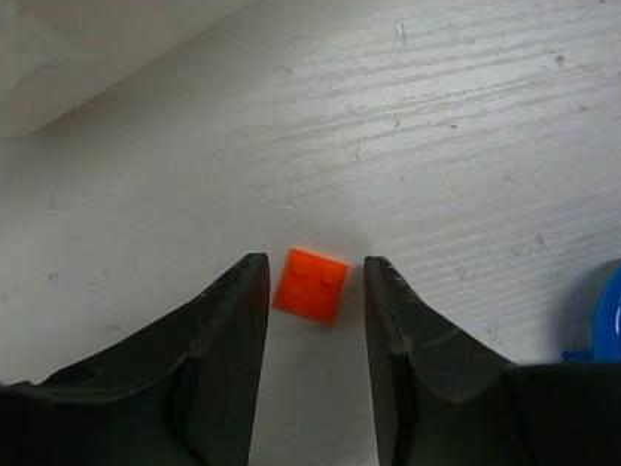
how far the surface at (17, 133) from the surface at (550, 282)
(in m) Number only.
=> 0.146
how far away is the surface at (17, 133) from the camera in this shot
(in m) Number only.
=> 0.152
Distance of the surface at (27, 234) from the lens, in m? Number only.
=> 0.156
